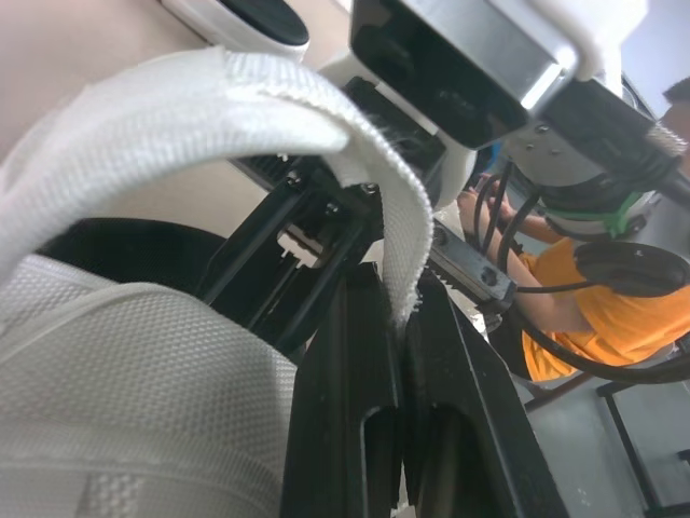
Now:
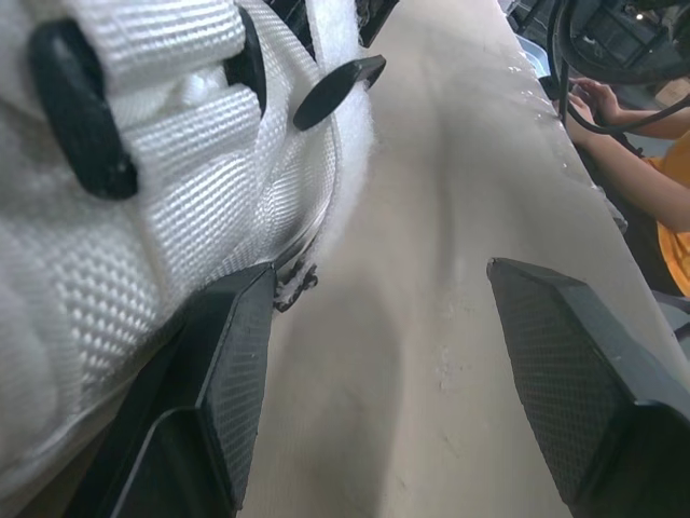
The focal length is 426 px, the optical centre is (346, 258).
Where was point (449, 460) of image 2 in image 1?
out of view
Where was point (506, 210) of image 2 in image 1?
hidden
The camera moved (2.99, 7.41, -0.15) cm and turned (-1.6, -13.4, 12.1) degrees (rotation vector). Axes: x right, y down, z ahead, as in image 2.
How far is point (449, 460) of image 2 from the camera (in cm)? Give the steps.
Same point in image 1: out of view, so can't triangulate
Depth by eye ≈ 9.8 cm
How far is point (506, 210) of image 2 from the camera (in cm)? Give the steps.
Same point in image 1: hidden, so can't triangulate
Depth by eye ≈ 18.2 cm
